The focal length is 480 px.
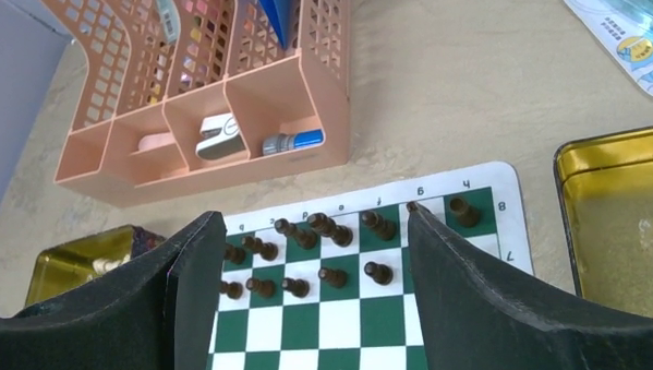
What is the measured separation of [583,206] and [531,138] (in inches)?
2.61

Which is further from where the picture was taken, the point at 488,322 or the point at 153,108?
the point at 153,108

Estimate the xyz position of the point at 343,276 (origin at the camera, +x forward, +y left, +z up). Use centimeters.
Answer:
(38.7, -1.4, -7.4)

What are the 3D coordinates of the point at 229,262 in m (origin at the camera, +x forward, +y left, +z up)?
(0.460, 0.094, -0.075)

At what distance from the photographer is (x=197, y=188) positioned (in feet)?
1.662

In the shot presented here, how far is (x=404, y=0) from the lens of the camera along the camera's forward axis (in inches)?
18.61

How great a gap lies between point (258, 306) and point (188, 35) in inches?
11.78

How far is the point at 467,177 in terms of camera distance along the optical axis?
0.369 m

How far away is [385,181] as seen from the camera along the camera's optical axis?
0.407 m

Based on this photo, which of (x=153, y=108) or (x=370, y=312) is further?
(x=153, y=108)

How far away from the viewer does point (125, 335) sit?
0.245 ft

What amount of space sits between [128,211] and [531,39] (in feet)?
1.565

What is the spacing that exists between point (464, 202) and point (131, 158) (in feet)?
1.174

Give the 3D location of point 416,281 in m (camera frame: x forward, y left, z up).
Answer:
(0.138, -0.026, -0.028)

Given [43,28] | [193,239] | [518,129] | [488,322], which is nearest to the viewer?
[488,322]

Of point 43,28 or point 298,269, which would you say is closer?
point 298,269

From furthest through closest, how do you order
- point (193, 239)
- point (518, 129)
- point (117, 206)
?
point (117, 206) → point (518, 129) → point (193, 239)

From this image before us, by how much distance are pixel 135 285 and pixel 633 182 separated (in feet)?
1.050

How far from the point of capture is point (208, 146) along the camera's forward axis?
0.463 metres

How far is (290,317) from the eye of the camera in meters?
0.404

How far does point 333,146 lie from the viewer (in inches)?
16.29

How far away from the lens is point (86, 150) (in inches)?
21.69

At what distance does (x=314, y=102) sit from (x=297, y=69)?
0.123 feet
